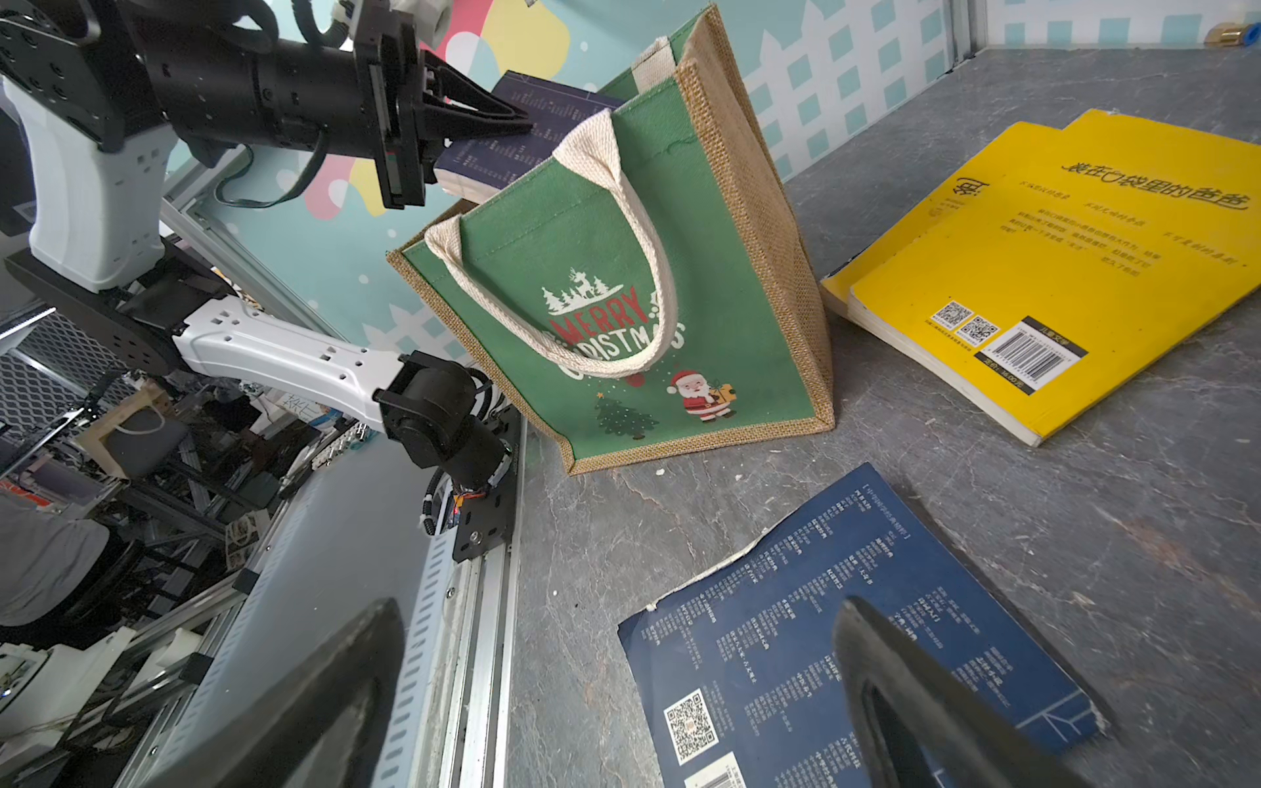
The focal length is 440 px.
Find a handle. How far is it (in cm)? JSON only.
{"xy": [588, 154], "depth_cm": 23.2}
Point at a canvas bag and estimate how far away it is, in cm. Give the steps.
Position in the image: (624, 288)
Edges: (561, 145), (793, 434)
Apparent size = √((793 − 561)² + (434 − 145)²) = 371 px
Actual size ≈ 24.8 cm
Distance from the camera = focal length × actual size / apparent size = 440 × 24.8 / 371 = 29.4 cm
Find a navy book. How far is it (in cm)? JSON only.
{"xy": [729, 649], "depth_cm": 24.9}
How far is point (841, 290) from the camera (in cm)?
36.0
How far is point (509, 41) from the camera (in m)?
0.55
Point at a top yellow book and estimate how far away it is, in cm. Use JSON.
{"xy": [1105, 250], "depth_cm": 26.4}
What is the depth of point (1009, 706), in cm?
18.3
